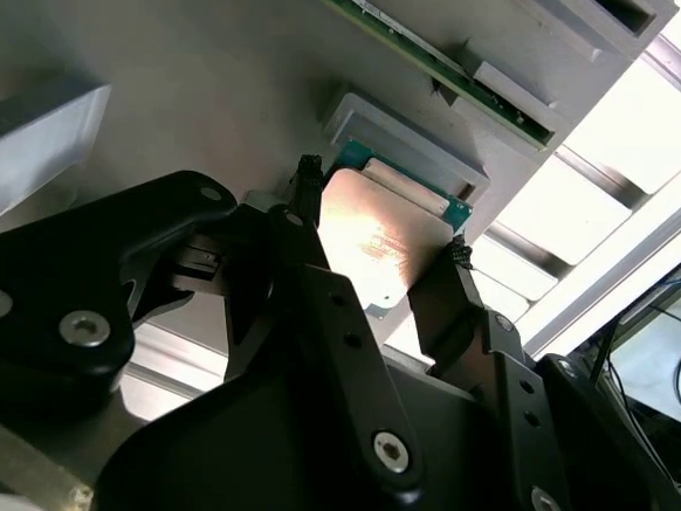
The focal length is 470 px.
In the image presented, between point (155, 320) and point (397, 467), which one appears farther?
point (155, 320)

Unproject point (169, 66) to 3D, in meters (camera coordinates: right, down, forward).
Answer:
(-0.055, -0.061, 0.150)

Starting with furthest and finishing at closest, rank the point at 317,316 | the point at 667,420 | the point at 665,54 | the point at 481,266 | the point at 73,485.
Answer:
the point at 667,420
the point at 481,266
the point at 665,54
the point at 317,316
the point at 73,485

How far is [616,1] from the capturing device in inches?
4.74

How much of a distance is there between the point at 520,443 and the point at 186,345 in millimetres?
184

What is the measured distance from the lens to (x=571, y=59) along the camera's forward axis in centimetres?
14.5

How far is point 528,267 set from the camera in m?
0.20

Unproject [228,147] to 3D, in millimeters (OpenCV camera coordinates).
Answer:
(-39, -38, 164)

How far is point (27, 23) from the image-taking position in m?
0.14

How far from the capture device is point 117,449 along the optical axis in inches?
2.35

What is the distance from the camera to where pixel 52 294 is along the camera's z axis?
0.07m

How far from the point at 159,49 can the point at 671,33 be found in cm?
16.3

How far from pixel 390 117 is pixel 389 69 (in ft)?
0.05

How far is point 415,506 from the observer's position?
0.06m

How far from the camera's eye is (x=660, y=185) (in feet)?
0.58

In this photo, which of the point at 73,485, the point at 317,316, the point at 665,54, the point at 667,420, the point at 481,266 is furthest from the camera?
the point at 667,420

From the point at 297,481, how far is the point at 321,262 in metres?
0.05

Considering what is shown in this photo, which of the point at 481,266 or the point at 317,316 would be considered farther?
the point at 481,266

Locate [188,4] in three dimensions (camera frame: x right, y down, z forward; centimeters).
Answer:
(-4.6, -7.6, 14.0)

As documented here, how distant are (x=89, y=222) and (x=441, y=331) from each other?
94 millimetres

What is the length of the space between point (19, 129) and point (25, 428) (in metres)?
0.09

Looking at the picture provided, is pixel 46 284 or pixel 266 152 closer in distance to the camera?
pixel 46 284

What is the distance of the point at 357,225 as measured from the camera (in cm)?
14.3
